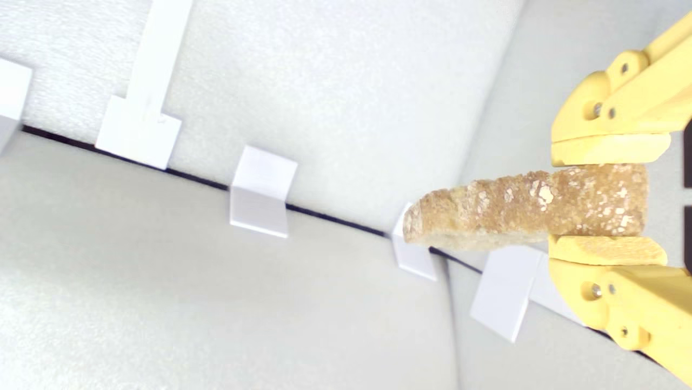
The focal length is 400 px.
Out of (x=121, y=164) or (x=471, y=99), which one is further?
(x=471, y=99)

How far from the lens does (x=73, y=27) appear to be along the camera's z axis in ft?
1.339

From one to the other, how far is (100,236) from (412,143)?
0.424m

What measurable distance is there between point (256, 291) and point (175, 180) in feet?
0.525

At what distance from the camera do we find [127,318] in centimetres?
35.6

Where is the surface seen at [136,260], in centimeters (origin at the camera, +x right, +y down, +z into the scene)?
(-19.0, 5.3, 38.6)

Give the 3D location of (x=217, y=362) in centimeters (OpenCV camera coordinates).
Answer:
(-10.9, 14.8, 37.8)

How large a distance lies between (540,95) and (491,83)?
9.6cm

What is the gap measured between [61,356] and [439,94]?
1.818 ft

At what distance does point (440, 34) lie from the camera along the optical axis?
0.585 m

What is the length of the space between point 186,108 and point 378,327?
1.138 feet

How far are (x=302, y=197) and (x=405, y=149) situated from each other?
6.93 inches

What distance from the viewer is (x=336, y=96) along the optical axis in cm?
53.7

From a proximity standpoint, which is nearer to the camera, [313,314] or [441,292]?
[313,314]

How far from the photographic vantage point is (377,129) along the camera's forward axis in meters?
0.572

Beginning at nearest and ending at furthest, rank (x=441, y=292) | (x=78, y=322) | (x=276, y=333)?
1. (x=78, y=322)
2. (x=276, y=333)
3. (x=441, y=292)

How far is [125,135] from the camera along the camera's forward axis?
1.456 ft

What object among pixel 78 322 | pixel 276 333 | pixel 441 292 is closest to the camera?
pixel 78 322

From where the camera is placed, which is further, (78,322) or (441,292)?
(441,292)

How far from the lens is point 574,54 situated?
1.750 ft

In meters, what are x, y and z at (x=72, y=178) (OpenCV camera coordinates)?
(-0.261, -0.026, 0.401)

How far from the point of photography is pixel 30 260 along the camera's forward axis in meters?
0.340

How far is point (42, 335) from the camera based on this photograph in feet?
1.049
